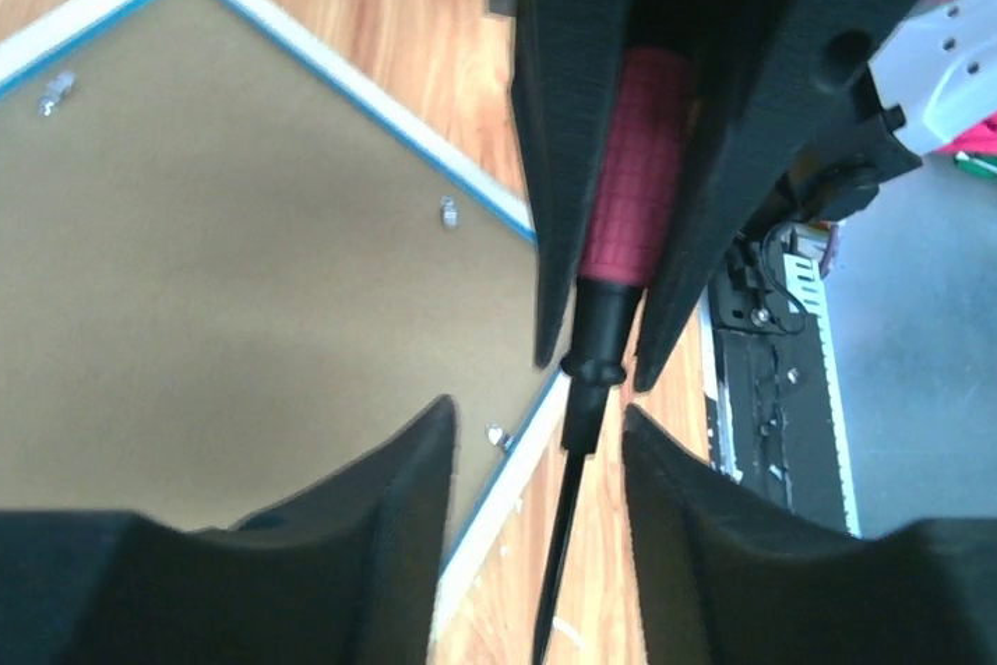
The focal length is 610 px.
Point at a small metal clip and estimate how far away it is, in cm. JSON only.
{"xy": [57, 88], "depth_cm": 29.8}
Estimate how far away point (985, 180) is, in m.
0.650
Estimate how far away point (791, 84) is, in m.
0.101
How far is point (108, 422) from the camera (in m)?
0.270
